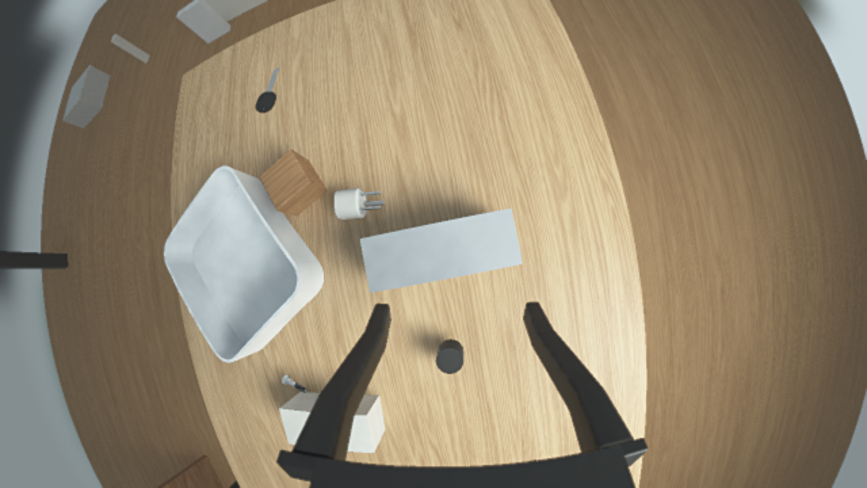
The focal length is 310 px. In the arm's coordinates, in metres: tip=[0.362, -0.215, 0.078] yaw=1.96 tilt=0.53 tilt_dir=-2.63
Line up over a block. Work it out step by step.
Block: at (440, 251)
Spot straight below the gripper: (459, 291)
Gap right in the picture: about -0.012 m
Gap up in the picture: about 0.034 m
Picture right, in the arm's axes = (cos(yaw), sin(yaw)) = (cos(1.96), sin(1.96)) = (-0.379, 0.925)
Picture up, in the arm's axes = (-sin(yaw), cos(yaw)) = (-0.925, -0.379)
Move = gap right * picture right + gap up * picture up = -0.012 * (-0.379, 0.925) + 0.034 * (-0.925, -0.379) = (-0.027, -0.024) m
New position = tip + move = (0.362, -0.215) + (-0.027, -0.024) = (0.335, -0.239) m
Distance to move = sqrt((-0.027)^2 + (-0.024)^2) = 0.036 m
Lined up before the move (within 0.02 m)? 0.036 >= 0.02, so no
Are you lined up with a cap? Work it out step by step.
Cap: at (450, 357)
Spot straight below the gripper: (459, 291)
Gap right in the picture: about -0.007 m
Gap up in the picture: about -0.051 m
Picture right, in the arm's axes = (cos(yaw), sin(yaw)) = (cos(1.96), sin(1.96)) = (-0.379, 0.925)
Picture up, in the arm's axes = (-sin(yaw), cos(yaw)) = (-0.925, -0.379)
Move = gap right * picture right + gap up * picture up = -0.007 * (-0.379, 0.925) + (-0.051) * (-0.925, -0.379) = (0.050, 0.013) m
New position = tip + move = (0.362, -0.215) + (0.050, 0.013) = (0.412, -0.202) m
Distance to move = sqrt(0.050^2 + 0.013^2) = 0.052 m
Lined up (within 0.02 m)? 0.052 >= 0.02, so no
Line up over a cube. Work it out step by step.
Cube: at (293, 183)
Spot straight below the gripper: (459, 291)
Gap right in the picture: about -0.139 m
Gap up in the picture: about 0.093 m
Picture right, in the arm's axes = (cos(yaw), sin(yaw)) = (cos(1.96), sin(1.96)) = (-0.379, 0.925)
Picture up, in the arm's axes = (-sin(yaw), cos(yaw)) = (-0.925, -0.379)
Move = gap right * picture right + gap up * picture up = -0.139 * (-0.379, 0.925) + 0.093 * (-0.925, -0.379) = (-0.033, -0.164) m
New position = tip + move = (0.362, -0.215) + (-0.033, -0.164) = (0.329, -0.379) m
Distance to move = sqrt((-0.033)^2 + (-0.164)^2) = 0.167 m
Lined up before the move (within 0.02 m)? 0.167 >= 0.02, so no
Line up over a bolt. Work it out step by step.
Bolt: at (291, 382)
Spot straight below the gripper: (459, 291)
Gap right in the picture: about -0.166 m
Gap up in the picture: about -0.097 m
Picture right, in the arm's axes = (cos(yaw), sin(yaw)) = (cos(1.96), sin(1.96)) = (-0.379, 0.925)
Picture up, in the arm's axes = (-sin(yaw), cos(yaw)) = (-0.925, -0.379)
Move = gap right * picture right + gap up * picture up = -0.166 * (-0.379, 0.925) + (-0.097) * (-0.925, -0.379) = (0.153, -0.117) m
New position = tip + move = (0.362, -0.215) + (0.153, -0.117) = (0.515, -0.332) m
Distance to move = sqrt(0.153^2 + (-0.117)^2) = 0.193 m
Lined up before the move (within 0.02 m)? 0.193 >= 0.02, so no
